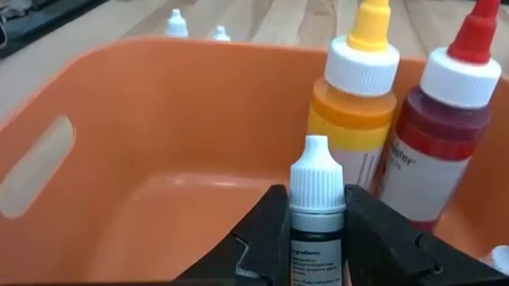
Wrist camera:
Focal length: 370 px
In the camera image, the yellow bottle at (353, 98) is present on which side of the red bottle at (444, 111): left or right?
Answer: left
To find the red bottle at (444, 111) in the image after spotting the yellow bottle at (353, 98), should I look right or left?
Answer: right
